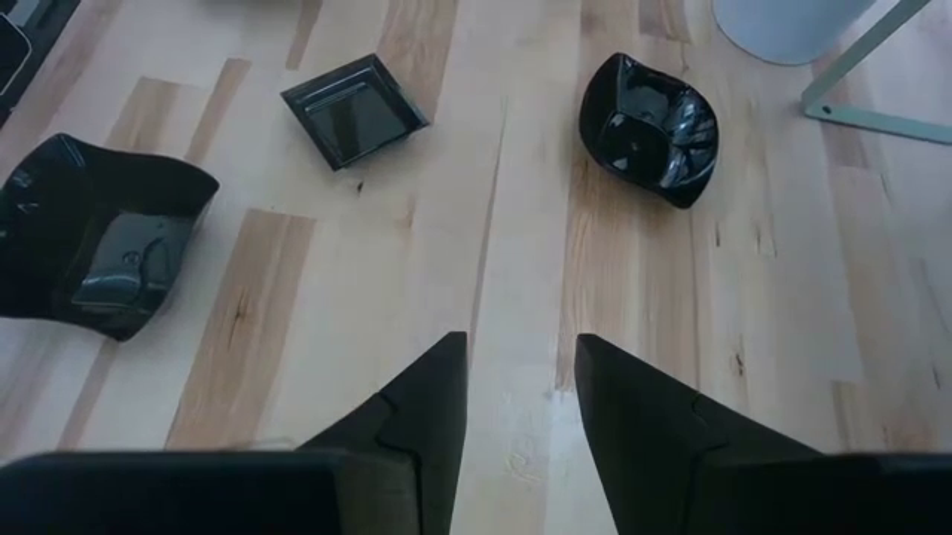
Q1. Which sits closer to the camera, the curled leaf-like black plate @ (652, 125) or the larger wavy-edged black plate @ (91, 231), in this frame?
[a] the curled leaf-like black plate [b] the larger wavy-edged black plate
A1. b

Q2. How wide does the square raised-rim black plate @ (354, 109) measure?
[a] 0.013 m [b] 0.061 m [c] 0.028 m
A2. b

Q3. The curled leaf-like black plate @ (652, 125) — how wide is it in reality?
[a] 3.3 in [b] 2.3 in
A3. a

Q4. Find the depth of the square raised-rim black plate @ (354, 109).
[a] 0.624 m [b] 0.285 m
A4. b

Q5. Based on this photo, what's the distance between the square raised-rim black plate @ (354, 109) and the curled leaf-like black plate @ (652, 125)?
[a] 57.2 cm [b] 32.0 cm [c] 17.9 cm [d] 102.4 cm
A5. c

